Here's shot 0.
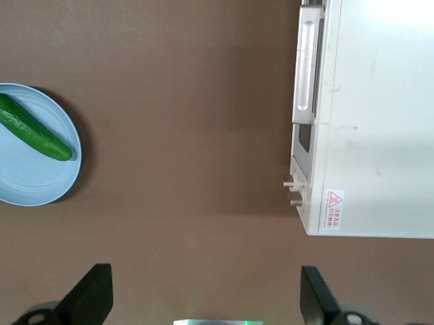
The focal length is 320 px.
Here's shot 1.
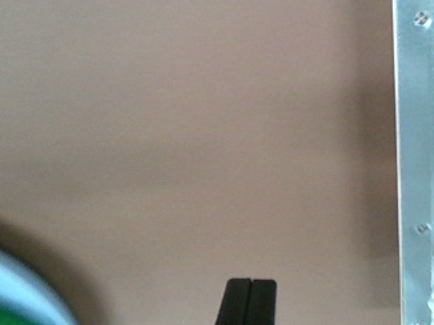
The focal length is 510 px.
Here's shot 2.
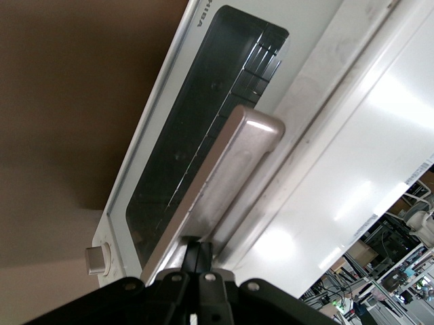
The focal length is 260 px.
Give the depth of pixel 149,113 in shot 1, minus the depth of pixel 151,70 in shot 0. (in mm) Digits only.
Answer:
-247
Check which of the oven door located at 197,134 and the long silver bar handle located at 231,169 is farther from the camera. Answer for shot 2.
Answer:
oven door
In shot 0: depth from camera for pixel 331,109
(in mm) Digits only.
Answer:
359
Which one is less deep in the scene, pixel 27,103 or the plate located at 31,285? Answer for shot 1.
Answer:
pixel 27,103
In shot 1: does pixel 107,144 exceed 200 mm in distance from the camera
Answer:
yep
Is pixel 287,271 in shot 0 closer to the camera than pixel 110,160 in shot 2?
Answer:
nope
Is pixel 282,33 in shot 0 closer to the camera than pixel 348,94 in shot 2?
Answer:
nope
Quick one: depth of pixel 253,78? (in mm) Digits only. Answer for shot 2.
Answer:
214
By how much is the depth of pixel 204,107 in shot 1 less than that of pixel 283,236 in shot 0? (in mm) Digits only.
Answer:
336
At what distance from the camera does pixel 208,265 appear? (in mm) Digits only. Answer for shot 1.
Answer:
361
